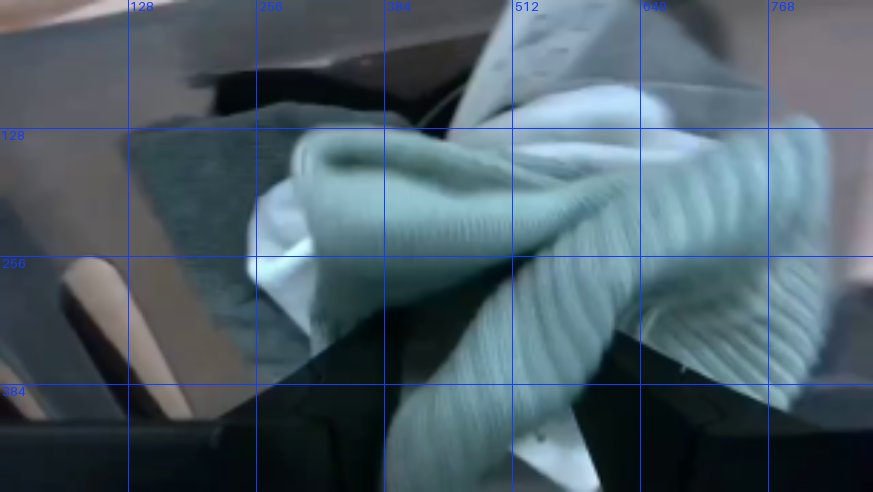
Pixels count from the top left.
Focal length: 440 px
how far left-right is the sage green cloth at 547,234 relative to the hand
1.2 centimetres to the right
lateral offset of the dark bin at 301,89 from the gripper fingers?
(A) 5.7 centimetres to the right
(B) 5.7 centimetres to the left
B
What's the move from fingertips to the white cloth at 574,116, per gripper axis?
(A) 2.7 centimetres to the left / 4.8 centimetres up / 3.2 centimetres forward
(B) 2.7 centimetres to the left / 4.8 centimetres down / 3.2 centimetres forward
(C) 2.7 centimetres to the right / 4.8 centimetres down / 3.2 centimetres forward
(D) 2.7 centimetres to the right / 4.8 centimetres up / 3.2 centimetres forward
D
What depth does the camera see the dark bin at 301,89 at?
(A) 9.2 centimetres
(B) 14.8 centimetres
B
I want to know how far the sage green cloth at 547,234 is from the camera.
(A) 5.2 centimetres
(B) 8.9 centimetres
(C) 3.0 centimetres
B
